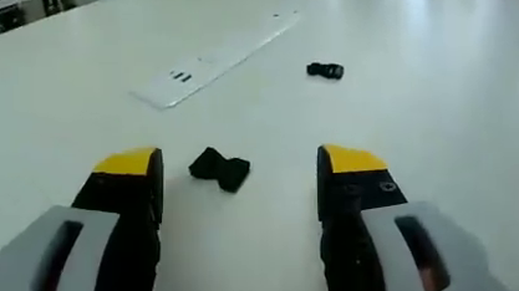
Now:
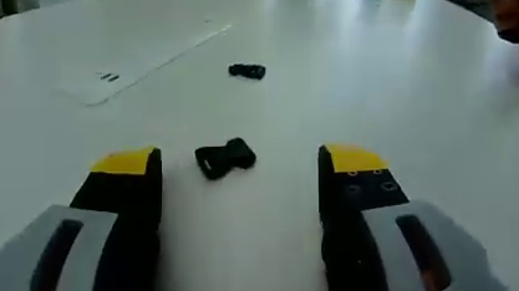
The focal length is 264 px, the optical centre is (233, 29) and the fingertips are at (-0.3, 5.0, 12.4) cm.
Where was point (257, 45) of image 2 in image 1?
[329, 41]
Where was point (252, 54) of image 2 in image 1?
[326, 51]
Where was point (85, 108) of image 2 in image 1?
[157, 111]
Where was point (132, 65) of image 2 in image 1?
[204, 63]
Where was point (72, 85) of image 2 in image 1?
[142, 86]
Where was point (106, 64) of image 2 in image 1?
[176, 62]
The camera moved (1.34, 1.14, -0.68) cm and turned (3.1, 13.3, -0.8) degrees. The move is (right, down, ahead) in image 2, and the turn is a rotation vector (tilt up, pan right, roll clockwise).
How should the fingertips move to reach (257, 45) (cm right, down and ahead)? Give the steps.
In image 1: (329, 41)
Lens distortion: small
Without the rotation = (329, 41) rotated by (-3.1, -13.3, 0.8) degrees = (264, 55)
Disparity in y = 55 − 45 = 10 px
Pixels from centre = 55 − 29 = 26 px
Depth = (focal length × move down − pixels from centre × move ahead) ÷ disparity = (264 × 1.14 − 26 × (-0.68)) ÷ 10 = (300.96 − (-17.68)) ÷ 10 = 318.64 ÷ 10 = 31.9 cm
Right of the camera = (x − centre x) × depth ÷ focal length = (257 − 233) × 31.9 ÷ 264 = 2.9 cm
Down from the camera = (y − centre y) × depth ÷ focal length = (45 − 29) × 31.9 ÷ 264 = 1.9 cm
From the fingertips = (right, down, depth) − fingertips = (2.9, 1.9, 31.9) − (-0.3, 5.0, 12.4) = (3.2, -3.1, 19.5) cm
Between the fingers? no
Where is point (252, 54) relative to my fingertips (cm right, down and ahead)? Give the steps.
In image 1: (326, 51)
Lens distortion: too large to triangulate
Depth ≈ 28.9 cm
Right of the camera = (x − centre x) × depth ÷ focal length = (252 − 233) × 28.9 ÷ 264 = 2.1 cm
Down from the camera = (y − centre y) × depth ÷ focal length = (54 − 29) × 28.9 ÷ 264 = 2.7 cm
From the fingertips = (right, down, depth) − fingertips = (2.1, 2.7, 28.9) − (-0.3, 5.0, 12.4) = (2.4, -2.3, 16.5) cm
Between the fingers? no
